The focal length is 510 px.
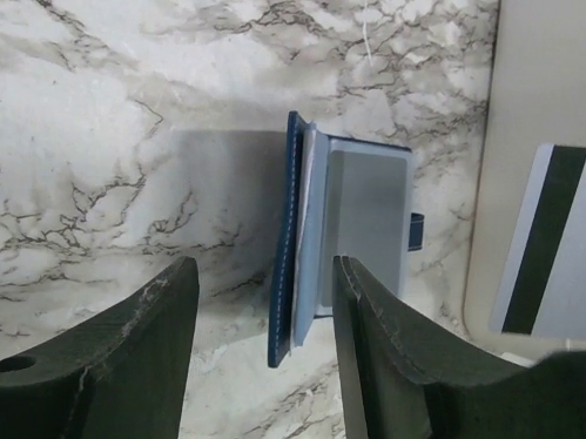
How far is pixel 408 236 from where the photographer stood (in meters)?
0.304

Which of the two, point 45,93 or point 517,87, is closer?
point 45,93

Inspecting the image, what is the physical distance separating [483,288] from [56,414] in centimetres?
35.6

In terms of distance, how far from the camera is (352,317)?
111mm

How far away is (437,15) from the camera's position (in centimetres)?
33.4

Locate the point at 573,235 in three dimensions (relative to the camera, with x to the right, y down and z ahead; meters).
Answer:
(0.108, 0.006, 0.195)

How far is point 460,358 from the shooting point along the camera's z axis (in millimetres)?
76

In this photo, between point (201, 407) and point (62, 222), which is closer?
point (62, 222)

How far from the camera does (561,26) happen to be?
340 millimetres

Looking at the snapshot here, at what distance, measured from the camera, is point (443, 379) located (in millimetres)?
61

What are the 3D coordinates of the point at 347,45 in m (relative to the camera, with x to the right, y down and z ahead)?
(0.030, -0.099, 0.285)

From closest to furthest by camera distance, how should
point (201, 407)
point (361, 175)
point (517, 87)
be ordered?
1. point (201, 407)
2. point (361, 175)
3. point (517, 87)

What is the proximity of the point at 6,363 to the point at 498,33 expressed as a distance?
39.9cm

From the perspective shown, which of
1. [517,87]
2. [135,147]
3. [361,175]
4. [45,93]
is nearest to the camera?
[45,93]

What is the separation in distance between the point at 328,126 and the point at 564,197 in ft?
0.431

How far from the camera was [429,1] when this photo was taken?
32.8 centimetres

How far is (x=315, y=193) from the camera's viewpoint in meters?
0.224

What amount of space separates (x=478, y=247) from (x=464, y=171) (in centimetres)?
5.7

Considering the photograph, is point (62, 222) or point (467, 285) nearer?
point (62, 222)

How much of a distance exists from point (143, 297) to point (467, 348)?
65 millimetres

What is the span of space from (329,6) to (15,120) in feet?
0.563

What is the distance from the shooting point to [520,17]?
1.200ft

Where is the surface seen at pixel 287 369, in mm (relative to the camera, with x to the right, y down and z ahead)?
(-3, 82, 280)
